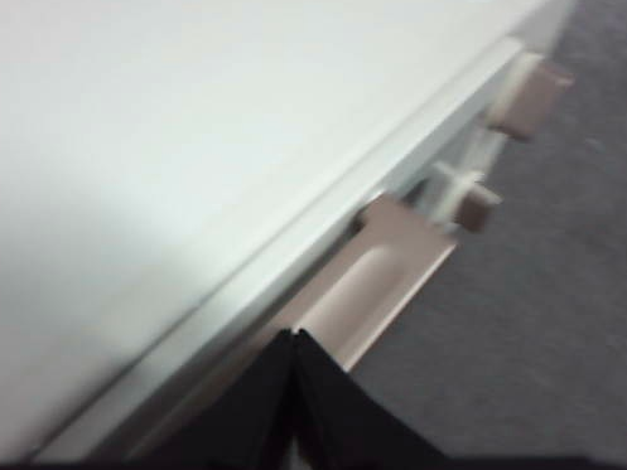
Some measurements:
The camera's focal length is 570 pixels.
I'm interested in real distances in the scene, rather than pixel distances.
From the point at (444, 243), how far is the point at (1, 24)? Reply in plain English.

0.138 metres or so.

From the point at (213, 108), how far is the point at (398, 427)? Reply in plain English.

0.095 metres or so.

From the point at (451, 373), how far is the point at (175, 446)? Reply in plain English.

0.267 metres or so.

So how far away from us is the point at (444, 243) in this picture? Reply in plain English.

About 0.141 metres.

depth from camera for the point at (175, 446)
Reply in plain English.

It's about 0.082 metres away.

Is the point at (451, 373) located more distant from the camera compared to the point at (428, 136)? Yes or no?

yes

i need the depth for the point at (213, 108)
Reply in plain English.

Estimated at 0.148 metres.

